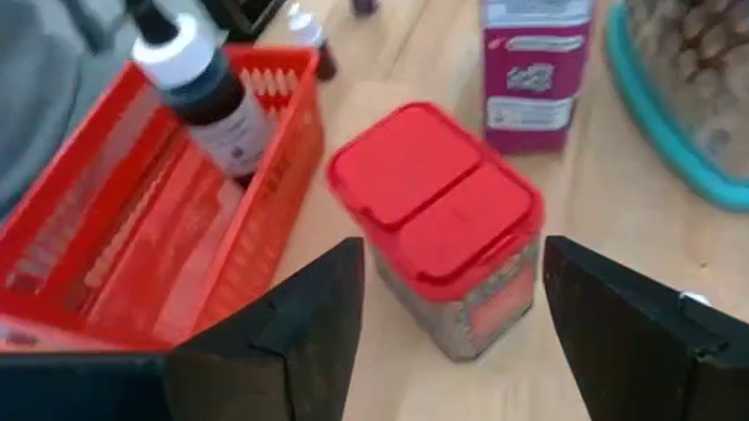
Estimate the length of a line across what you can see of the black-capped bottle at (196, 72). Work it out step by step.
Actual size ≈ 3.1 cm
Endpoints: (162, 98), (222, 53)
Apparent size = √((222 - 162)² + (98 - 53)²) = 75 px
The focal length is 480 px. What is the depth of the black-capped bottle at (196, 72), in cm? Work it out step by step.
Depth = focal length × actual size / apparent size = 480 × 3.1 / 75 = 19.8 cm
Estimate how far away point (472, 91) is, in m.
0.274
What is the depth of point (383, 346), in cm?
20.2
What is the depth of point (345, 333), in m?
0.085
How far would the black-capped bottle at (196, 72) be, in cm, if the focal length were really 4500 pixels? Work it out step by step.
Depth = focal length × actual size / apparent size = 4500 × 3.1 / 75 = 186.0 cm
